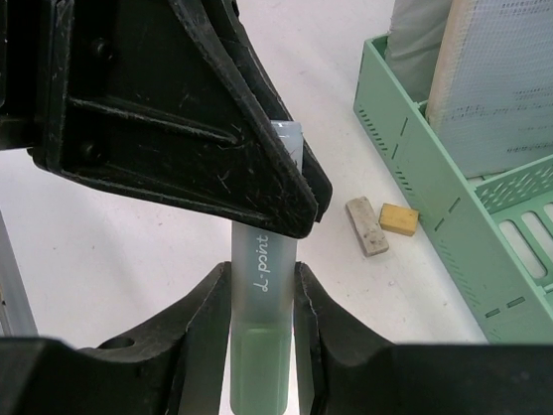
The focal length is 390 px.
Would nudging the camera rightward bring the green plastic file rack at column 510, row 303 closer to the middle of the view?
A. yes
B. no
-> A
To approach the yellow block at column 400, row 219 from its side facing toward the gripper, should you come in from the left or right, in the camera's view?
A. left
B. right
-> A
